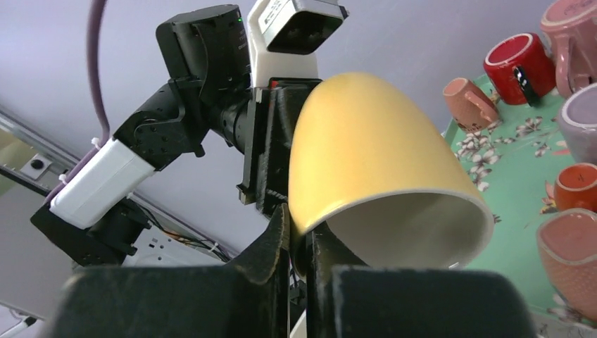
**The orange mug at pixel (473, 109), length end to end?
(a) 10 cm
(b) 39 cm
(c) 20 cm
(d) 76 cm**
(a)

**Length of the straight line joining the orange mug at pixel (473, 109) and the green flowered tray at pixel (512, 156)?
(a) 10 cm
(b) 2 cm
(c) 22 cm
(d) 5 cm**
(a)

